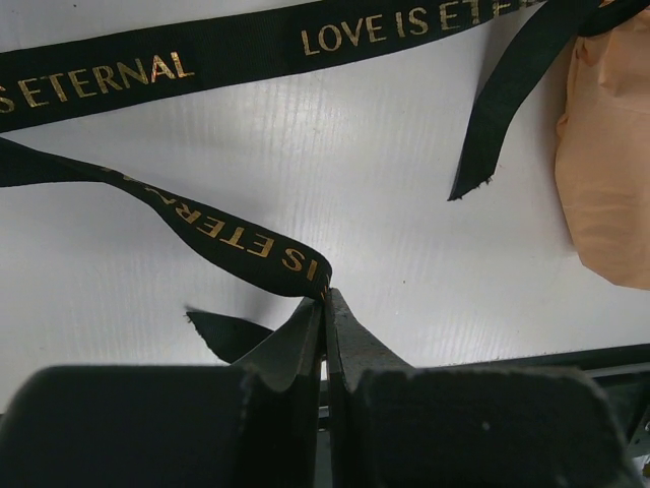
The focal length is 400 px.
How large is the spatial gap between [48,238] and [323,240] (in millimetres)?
120

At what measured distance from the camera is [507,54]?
0.187m

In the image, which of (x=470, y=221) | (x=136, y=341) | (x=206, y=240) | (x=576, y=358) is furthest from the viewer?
(x=576, y=358)

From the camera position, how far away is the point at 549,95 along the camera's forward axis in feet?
0.690

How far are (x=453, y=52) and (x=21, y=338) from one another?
0.773 feet

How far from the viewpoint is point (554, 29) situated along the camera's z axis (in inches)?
7.23

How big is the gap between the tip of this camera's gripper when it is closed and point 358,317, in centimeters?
8.3

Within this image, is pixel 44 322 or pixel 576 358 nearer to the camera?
pixel 44 322

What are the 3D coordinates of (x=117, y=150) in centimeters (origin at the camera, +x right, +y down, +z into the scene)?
(-8.5, -4.0, 15.9)

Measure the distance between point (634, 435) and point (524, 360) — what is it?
0.195m

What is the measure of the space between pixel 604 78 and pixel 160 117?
195mm

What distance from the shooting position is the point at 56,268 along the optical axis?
16.9 centimetres

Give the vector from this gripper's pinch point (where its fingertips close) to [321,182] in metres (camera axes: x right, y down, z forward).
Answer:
(-0.001, -0.049, 0.041)

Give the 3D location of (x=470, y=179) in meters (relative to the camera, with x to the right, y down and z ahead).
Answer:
(0.078, -0.038, 0.215)

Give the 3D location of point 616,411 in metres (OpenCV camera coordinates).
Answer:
(0.259, 0.144, 0.352)

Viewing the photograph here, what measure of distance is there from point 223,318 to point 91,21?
13.5 cm

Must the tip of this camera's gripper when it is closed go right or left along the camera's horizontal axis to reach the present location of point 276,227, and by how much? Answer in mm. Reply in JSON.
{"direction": "left", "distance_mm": 23}

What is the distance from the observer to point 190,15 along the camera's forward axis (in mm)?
150

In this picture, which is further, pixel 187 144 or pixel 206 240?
pixel 187 144

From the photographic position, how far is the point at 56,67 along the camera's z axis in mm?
142

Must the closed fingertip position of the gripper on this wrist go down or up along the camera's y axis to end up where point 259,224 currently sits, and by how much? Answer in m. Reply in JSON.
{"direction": "up", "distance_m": 0.030}

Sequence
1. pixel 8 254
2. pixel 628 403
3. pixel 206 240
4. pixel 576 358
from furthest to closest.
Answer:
pixel 628 403, pixel 576 358, pixel 8 254, pixel 206 240

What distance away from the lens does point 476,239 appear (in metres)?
0.233

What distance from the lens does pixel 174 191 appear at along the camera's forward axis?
0.563 ft

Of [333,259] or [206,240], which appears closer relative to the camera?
[206,240]

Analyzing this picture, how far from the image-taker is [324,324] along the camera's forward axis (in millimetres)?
111

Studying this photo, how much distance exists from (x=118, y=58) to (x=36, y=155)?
0.048 metres
